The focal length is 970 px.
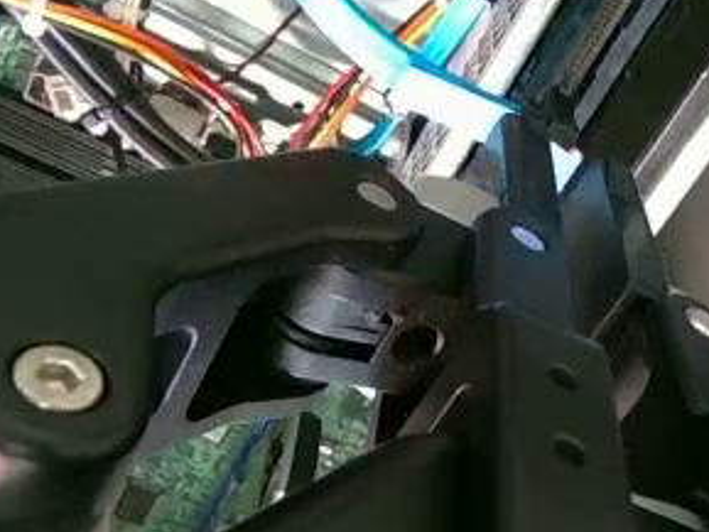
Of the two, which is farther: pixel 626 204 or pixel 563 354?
pixel 626 204

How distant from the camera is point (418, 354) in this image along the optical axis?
115mm

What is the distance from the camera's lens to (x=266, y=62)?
13.24 inches

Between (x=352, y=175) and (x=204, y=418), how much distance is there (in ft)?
0.105

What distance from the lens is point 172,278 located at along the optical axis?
0.088 meters

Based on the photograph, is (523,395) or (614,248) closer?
(523,395)

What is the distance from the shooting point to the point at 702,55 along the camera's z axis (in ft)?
0.544

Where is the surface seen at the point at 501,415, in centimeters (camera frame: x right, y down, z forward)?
(1.3, 1.3, 8.3)

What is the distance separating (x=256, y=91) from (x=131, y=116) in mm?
80

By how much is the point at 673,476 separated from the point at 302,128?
0.185 meters

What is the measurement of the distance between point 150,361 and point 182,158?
0.656 ft

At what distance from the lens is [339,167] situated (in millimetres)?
115

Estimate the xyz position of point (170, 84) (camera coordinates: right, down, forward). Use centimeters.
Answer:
(-5.5, -5.5, 30.3)

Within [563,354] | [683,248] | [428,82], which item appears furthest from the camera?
[683,248]

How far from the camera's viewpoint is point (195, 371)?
0.329ft

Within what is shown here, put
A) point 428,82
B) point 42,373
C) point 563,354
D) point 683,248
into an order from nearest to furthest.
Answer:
point 42,373 → point 563,354 → point 428,82 → point 683,248

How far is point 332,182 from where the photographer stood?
111mm

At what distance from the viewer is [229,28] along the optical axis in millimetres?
333

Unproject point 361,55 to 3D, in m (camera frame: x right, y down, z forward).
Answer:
(0.001, -0.035, 0.160)

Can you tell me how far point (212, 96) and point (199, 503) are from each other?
0.219m

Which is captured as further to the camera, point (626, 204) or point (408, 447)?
point (626, 204)

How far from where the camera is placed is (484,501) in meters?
0.077

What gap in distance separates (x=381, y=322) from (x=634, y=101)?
0.084m
